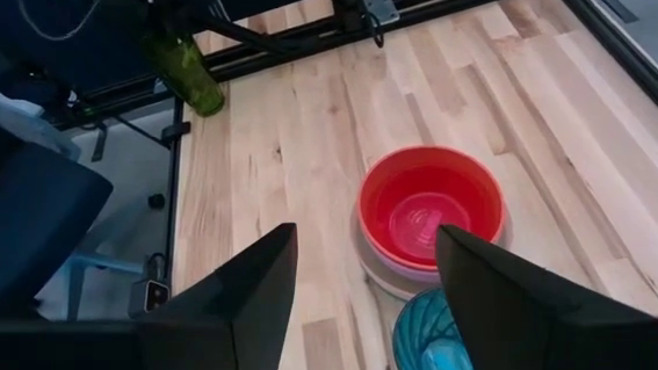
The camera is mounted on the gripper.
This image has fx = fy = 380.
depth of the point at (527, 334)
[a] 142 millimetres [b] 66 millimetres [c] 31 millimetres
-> [b] 66 millimetres
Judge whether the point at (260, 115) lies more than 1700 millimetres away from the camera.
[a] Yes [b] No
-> [b] No
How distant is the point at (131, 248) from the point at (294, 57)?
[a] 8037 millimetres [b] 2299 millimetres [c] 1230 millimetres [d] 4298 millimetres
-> [c] 1230 millimetres
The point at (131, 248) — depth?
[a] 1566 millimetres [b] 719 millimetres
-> [a] 1566 millimetres
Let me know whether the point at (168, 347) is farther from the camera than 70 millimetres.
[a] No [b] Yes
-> [a] No
